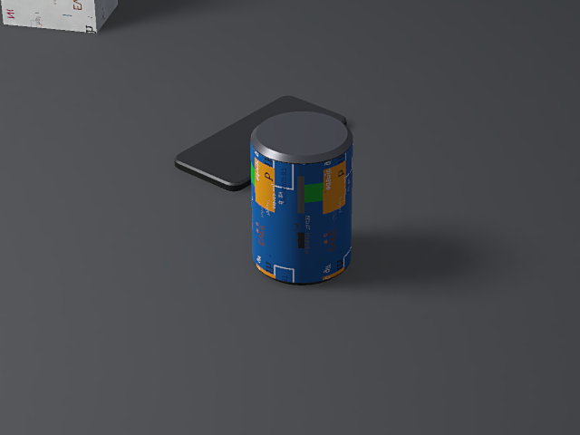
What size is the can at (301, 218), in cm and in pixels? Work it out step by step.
True size: about 12.7 cm
Endpoints: (301, 111), (301, 285)
Size in the image = 285 - 111 = 174 px
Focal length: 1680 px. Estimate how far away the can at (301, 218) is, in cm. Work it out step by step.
Depth = focal length * true size / size in the image = 1680 * 12.7 / 174 = 122.6 cm
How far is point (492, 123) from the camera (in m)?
1.45
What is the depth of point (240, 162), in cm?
137.5
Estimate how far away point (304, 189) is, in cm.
118.9
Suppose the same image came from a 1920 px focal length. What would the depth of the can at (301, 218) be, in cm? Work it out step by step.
Depth = focal length * true size / size in the image = 1920 * 12.7 / 174 = 140.1 cm
